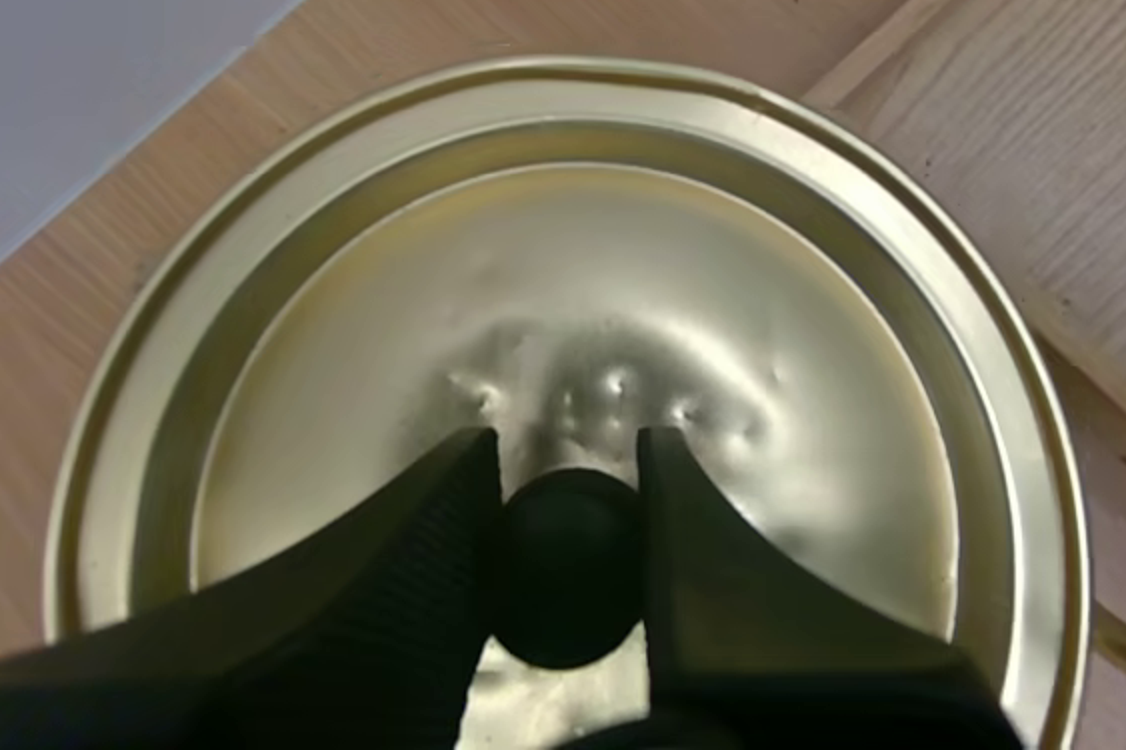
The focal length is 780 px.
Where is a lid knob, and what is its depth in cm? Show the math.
Location: (569, 575)
Edges: (566, 469), (566, 669)
Span in the image = 669 - 469 = 200 px
Real span: about 2.9 cm
Distance = focal length * real span / span in the image = 780 * 2.9 / 200 = 11.3 cm
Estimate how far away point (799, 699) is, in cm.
5.2
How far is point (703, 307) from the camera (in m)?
0.15
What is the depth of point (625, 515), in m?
0.12
